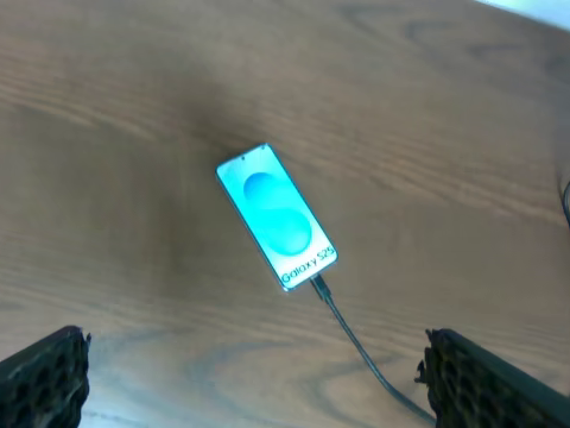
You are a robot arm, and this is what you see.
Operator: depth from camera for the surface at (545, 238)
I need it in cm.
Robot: Approximately 50.5 centimeters.
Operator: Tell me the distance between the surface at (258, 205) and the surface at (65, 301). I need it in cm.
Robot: They're about 19.8 centimeters apart.
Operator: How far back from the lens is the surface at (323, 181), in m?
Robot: Its depth is about 0.434 meters.
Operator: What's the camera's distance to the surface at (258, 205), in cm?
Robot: Maybe 39.4 centimeters.
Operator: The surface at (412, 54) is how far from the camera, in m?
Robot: I'd estimate 0.537 meters.
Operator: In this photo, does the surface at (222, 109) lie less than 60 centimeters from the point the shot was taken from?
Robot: Yep
